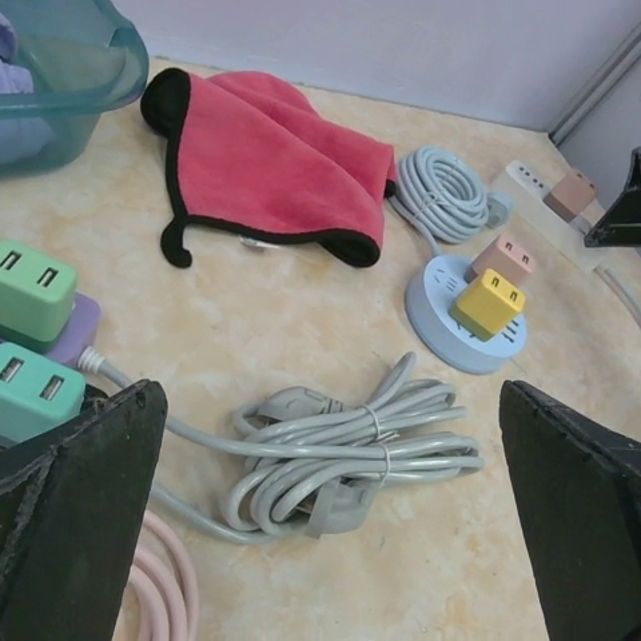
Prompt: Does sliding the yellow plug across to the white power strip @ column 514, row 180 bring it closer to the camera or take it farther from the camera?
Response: farther

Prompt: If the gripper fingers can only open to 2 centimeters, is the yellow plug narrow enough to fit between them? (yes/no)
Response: no

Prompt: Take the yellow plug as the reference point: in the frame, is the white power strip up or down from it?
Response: up

